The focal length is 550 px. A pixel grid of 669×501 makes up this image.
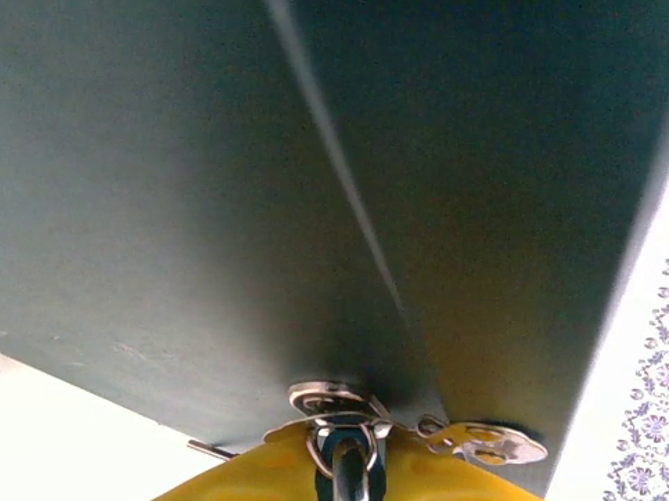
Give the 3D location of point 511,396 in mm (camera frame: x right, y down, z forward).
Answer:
(24, 20, 71)

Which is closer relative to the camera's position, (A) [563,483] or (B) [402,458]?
(B) [402,458]

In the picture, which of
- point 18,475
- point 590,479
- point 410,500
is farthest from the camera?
point 590,479

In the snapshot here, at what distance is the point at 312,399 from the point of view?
8.0 centimetres

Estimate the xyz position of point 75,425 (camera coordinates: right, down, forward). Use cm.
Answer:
(-6.5, 4.4, 13.6)

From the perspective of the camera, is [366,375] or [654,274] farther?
[654,274]

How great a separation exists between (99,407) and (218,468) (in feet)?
0.253

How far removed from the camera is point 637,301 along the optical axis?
24.22 inches

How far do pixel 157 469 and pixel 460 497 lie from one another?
0.127 m

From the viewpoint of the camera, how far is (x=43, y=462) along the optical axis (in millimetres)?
131

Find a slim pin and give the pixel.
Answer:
(208, 449)

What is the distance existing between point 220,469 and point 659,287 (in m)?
0.658

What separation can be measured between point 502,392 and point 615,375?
0.631m

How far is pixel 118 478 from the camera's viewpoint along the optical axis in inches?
6.09

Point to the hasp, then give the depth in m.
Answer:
(328, 400), 0.079 m

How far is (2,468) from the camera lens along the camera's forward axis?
122 mm

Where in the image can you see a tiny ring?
[432,425]

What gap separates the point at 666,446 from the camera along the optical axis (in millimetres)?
578

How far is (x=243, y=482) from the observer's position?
2.84 inches

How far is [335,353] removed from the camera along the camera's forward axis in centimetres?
7.2
